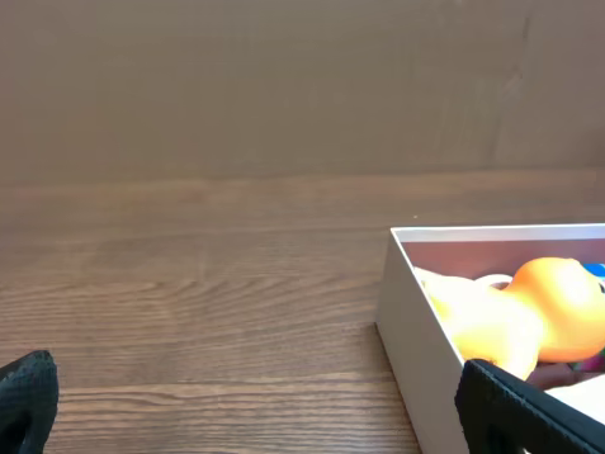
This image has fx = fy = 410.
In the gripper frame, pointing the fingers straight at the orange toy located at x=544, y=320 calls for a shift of 17.8 cm right and 9.2 cm down.
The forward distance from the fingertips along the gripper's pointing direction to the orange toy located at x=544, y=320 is 13.3 cm.
